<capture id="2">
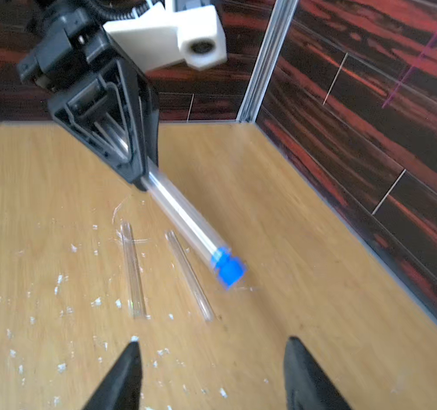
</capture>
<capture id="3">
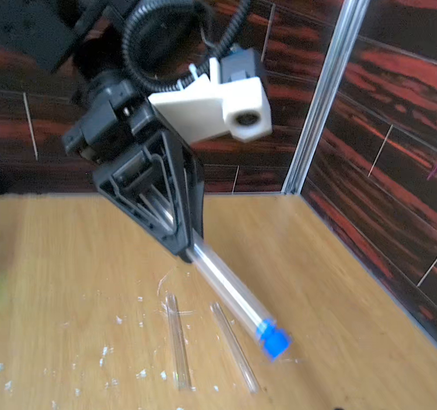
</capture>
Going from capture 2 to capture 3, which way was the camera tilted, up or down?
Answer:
Up
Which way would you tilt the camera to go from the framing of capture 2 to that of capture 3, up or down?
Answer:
Up
